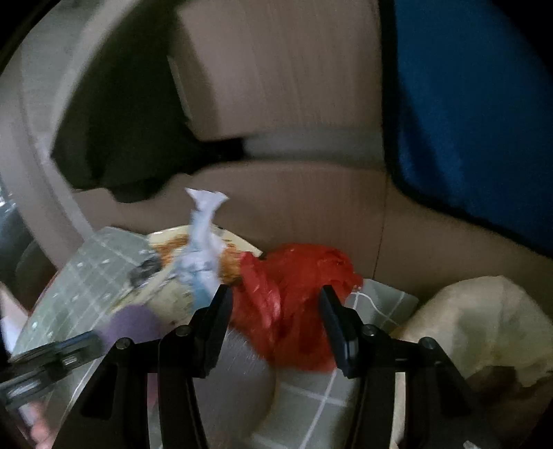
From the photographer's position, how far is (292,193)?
0.564 ft

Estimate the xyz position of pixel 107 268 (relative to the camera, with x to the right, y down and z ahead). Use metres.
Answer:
(-0.304, 0.063, 0.294)

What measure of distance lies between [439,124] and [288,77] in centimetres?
9.3

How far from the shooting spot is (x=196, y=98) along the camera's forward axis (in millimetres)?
138

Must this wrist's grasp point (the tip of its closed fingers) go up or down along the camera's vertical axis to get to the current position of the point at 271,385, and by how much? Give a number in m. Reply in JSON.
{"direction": "down", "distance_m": 0.088}

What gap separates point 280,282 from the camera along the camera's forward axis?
16.4cm

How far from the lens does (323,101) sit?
11.0 centimetres

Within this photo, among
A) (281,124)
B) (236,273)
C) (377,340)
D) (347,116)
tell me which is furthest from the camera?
(236,273)

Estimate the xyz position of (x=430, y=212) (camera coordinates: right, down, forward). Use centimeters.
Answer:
(11.3, -1.5, 12.7)

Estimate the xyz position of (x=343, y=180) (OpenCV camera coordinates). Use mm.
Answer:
(48, -38, 146)

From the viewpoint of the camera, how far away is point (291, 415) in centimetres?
12.0

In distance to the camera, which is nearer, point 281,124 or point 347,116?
point 347,116

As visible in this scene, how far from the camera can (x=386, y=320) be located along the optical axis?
0.171 meters

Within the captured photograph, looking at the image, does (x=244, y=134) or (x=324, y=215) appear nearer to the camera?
(x=244, y=134)

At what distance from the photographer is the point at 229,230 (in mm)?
239

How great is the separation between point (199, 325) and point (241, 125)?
0.136 meters

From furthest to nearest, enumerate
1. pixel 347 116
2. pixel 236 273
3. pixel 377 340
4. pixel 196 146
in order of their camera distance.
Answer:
pixel 236 273 → pixel 196 146 → pixel 347 116 → pixel 377 340

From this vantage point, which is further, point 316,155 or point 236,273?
point 236,273

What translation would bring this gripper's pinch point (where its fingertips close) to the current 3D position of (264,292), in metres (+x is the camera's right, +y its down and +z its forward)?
(-0.009, 0.007, 0.023)

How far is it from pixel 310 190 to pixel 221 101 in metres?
0.098

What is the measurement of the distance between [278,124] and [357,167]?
62mm

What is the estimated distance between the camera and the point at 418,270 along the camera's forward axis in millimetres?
164

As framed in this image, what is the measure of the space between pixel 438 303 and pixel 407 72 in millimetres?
168

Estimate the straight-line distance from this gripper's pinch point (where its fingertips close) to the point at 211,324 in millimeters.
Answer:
55

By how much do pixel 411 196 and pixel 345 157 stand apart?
52 mm

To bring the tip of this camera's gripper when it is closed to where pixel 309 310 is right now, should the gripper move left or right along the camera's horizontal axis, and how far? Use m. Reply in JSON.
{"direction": "right", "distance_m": 0.023}

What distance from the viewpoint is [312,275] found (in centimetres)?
16.6
